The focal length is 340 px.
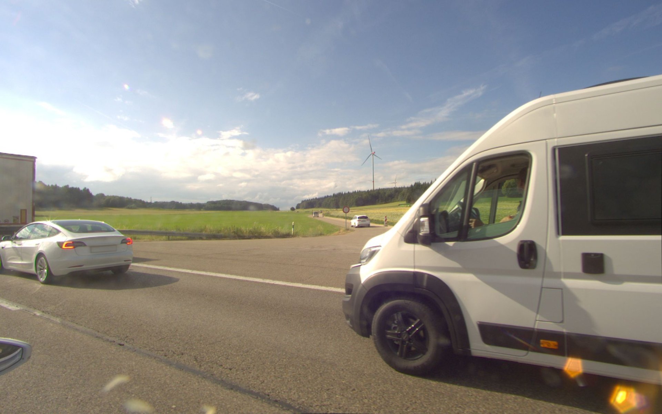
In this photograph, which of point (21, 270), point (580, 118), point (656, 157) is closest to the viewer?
point (656, 157)

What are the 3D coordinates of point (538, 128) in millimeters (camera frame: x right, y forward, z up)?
(1667, 2726, 655)

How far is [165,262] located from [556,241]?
36.9ft

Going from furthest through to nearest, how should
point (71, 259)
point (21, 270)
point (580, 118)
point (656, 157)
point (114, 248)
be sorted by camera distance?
point (21, 270), point (114, 248), point (71, 259), point (580, 118), point (656, 157)

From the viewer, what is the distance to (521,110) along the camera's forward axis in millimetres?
2817

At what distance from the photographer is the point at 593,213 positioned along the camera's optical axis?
2.47m

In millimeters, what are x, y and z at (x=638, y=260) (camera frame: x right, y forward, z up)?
(2113, 2329, -309)

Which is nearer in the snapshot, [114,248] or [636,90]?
[636,90]

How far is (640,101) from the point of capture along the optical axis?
2411 mm

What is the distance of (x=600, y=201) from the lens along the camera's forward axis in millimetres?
2456

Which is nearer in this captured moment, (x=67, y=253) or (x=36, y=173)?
(x=67, y=253)

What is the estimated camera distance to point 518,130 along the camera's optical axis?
9.19ft

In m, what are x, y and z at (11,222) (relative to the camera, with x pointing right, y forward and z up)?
(-13.11, 13.85, -0.34)

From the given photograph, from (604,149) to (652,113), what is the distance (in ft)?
1.13

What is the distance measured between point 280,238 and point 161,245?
771 cm

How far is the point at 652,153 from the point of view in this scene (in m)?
2.34

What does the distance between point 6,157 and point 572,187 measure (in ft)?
61.4

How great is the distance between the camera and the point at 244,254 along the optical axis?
1359cm

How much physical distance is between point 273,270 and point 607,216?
8029 millimetres

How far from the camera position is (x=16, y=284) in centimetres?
761

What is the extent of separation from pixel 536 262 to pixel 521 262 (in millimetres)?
99

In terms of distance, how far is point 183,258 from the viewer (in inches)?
480
